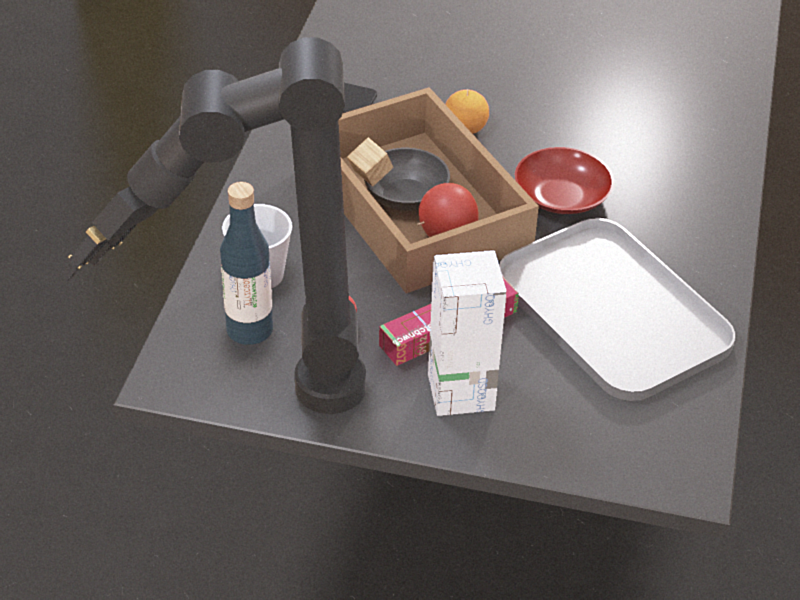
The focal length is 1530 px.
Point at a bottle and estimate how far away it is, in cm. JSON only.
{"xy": [246, 271], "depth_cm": 186.2}
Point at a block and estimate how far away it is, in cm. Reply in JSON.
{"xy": [370, 162], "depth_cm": 209.2}
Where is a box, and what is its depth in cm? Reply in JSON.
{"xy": [466, 332], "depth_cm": 177.5}
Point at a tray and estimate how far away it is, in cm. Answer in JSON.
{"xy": [617, 309], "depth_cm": 200.7}
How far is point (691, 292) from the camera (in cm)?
201.9
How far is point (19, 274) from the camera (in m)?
3.152
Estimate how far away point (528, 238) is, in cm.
207.8
